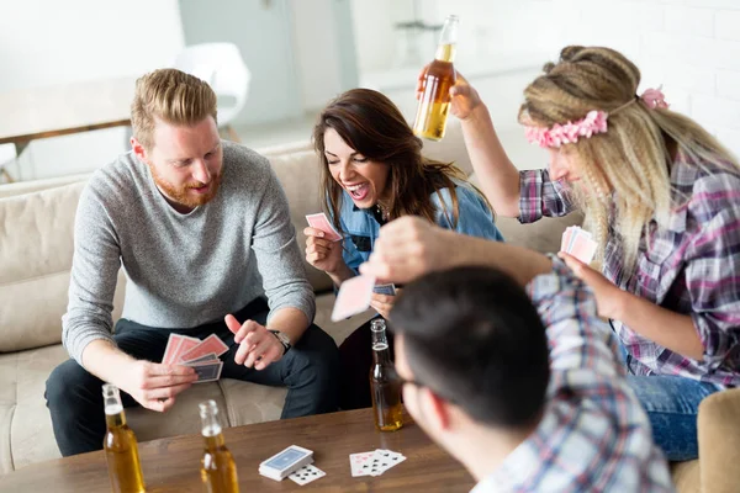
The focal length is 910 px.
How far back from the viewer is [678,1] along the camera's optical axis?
11.6 ft

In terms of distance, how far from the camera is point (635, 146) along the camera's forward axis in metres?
1.89

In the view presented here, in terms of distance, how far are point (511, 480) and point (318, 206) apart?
2.06 m

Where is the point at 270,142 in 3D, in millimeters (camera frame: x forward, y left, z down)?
(5773, 633, -664)

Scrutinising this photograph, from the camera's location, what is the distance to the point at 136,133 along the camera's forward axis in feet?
8.66

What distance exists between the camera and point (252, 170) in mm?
2783

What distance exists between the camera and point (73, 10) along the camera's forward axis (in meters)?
5.56

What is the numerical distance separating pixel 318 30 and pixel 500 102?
55.0 inches

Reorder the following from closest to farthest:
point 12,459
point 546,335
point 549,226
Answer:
point 546,335 < point 12,459 < point 549,226

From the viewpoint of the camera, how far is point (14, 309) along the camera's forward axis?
10.0 ft

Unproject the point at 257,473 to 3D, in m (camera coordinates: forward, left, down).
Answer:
(2.00, 0.25, 0.50)

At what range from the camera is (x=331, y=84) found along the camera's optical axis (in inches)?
231

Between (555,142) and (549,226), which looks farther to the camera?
(549,226)

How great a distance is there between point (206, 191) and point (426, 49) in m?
3.07

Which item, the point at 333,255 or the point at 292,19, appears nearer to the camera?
the point at 333,255

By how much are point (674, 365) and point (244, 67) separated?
12.2 ft

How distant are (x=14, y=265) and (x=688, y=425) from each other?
222 centimetres

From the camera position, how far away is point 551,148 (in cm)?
196

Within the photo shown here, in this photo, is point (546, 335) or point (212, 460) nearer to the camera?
point (546, 335)

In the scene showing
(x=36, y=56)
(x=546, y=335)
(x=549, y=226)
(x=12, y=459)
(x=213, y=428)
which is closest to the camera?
(x=546, y=335)

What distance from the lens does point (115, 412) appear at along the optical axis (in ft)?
6.26

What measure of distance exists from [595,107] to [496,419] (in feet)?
2.94

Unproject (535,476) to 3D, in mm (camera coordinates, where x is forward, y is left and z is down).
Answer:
(1214, -222, 308)
